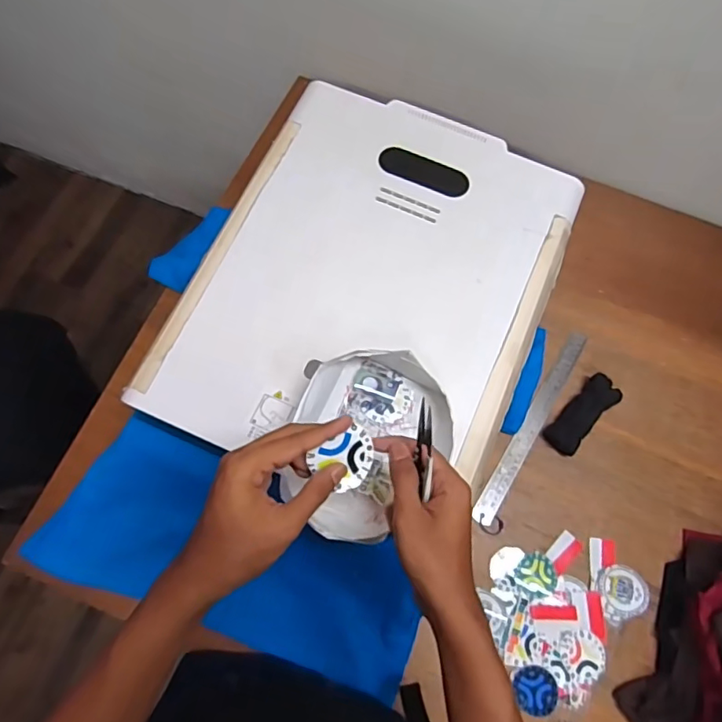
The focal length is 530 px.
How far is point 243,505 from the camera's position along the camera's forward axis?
0.375 metres

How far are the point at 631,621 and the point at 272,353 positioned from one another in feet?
1.879

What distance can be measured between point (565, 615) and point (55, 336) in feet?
3.664

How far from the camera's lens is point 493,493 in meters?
0.734

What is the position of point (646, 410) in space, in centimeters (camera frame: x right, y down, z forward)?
(42.2, 7.2, 77.8)

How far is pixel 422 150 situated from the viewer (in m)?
0.699

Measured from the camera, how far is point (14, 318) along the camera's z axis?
108.7 centimetres

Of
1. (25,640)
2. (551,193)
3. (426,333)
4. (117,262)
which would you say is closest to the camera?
(426,333)

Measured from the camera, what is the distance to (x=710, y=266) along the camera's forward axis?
857 millimetres

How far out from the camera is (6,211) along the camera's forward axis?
1776mm

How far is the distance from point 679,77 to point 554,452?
798mm

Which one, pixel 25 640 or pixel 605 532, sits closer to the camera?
pixel 605 532

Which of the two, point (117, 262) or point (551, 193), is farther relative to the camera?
point (117, 262)

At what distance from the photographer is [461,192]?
679mm

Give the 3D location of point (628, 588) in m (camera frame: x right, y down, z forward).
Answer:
(0.350, 0.297, 0.693)

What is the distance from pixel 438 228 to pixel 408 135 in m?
0.148

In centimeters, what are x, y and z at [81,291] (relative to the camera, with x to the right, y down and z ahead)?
(-90.7, -22.5, 170.6)

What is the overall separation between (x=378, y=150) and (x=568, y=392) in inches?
17.46

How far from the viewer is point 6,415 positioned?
1.129m

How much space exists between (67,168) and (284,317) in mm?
1680

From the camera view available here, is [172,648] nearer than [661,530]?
Yes

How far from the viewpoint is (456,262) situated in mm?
646

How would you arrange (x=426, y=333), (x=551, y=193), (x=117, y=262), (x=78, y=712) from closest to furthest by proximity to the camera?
1. (x=78, y=712)
2. (x=426, y=333)
3. (x=551, y=193)
4. (x=117, y=262)
